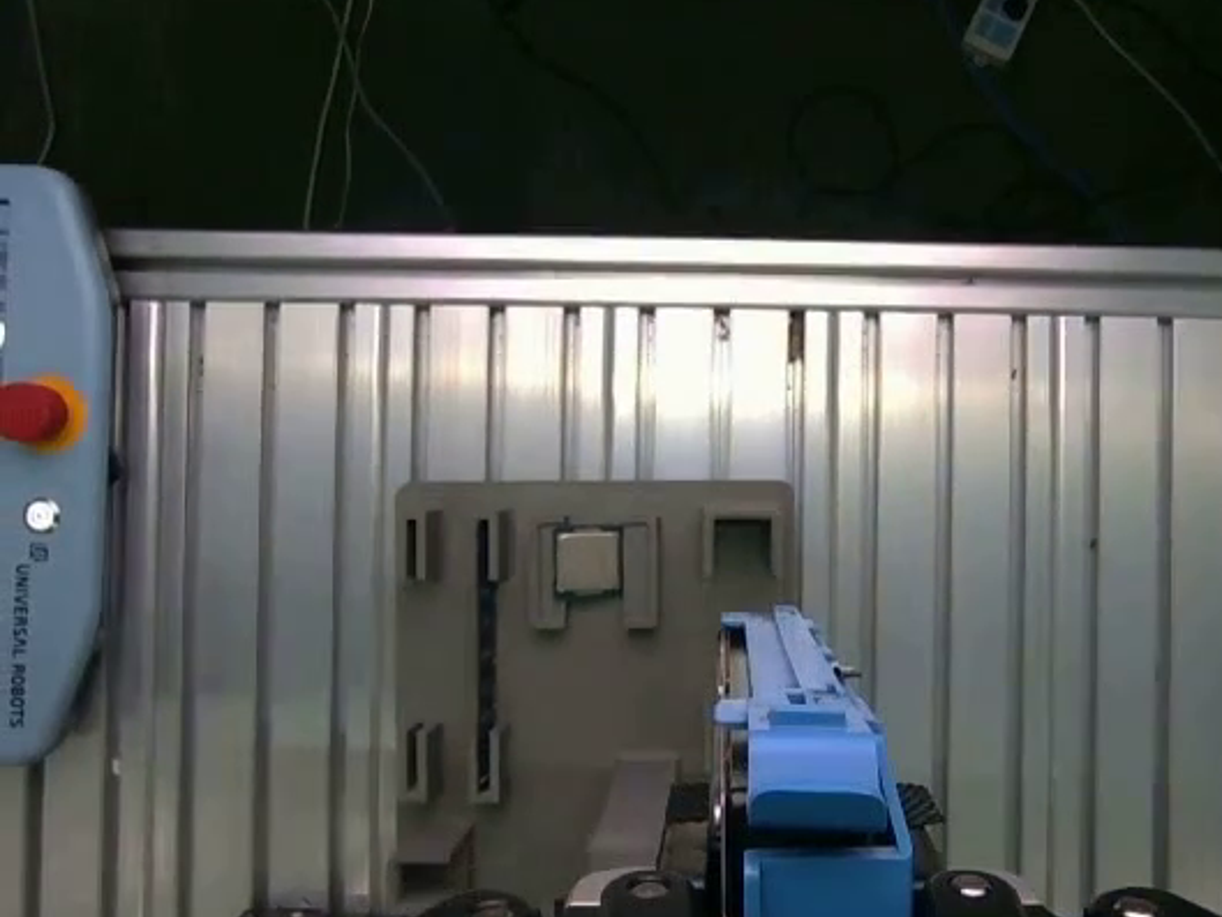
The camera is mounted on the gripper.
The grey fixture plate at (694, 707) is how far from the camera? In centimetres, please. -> About 47.7 cm
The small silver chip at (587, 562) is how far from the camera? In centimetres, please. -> About 46.9 cm
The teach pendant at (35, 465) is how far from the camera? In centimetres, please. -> About 44.8 cm
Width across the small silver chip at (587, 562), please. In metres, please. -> About 0.033 m
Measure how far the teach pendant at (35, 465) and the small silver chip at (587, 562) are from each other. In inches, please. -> About 10.8 in
